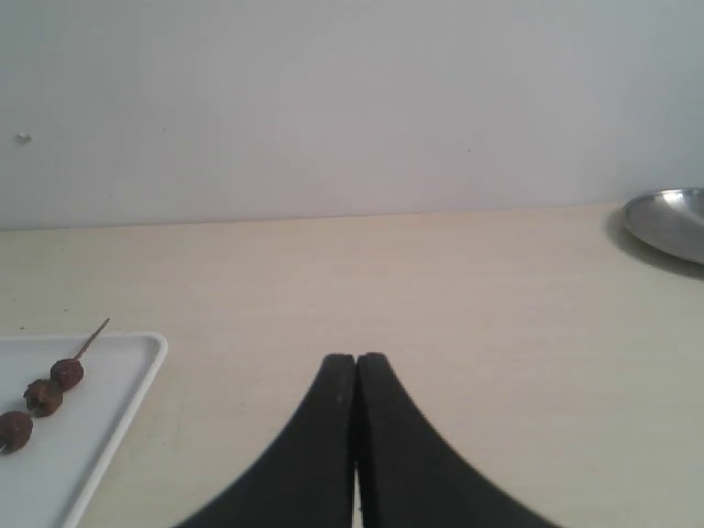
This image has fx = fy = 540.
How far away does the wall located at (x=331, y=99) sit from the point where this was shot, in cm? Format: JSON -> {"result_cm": 63.6}
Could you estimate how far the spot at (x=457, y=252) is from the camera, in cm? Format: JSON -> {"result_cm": 60.3}
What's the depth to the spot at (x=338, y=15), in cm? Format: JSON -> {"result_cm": 59.3}
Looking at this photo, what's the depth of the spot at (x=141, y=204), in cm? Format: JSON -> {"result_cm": 71.5}
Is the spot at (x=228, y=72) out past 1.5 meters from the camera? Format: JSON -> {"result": false}
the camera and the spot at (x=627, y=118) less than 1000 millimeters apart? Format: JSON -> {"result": true}
